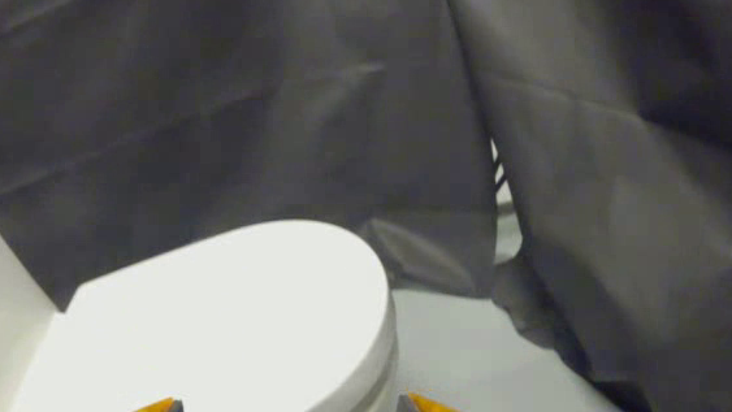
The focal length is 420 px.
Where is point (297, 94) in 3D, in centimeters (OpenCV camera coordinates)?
(-14.6, -28.9, 90.0)

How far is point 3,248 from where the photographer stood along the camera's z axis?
18.12 inches

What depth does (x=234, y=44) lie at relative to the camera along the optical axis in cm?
80.6

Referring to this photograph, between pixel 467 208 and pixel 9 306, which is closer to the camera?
pixel 9 306

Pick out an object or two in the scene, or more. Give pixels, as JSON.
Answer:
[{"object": "pale floor", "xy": [492, 378]}, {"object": "white toilet", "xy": [61, 378]}]

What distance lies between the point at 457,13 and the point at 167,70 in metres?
0.596

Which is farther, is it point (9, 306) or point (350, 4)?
point (350, 4)

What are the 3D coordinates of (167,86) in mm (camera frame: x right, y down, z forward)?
(-411, -304, 791)

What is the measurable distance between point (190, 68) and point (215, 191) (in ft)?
1.113

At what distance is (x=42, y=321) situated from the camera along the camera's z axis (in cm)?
47.9

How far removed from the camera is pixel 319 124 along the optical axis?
92.8 centimetres

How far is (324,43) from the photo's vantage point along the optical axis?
0.851 meters

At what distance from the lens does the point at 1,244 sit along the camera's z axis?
0.459 meters

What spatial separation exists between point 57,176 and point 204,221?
0.386 metres

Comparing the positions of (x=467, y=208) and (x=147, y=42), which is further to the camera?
(x=467, y=208)

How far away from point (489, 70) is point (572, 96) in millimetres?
185

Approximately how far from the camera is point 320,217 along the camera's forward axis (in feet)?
3.374

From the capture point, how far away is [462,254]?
989 mm
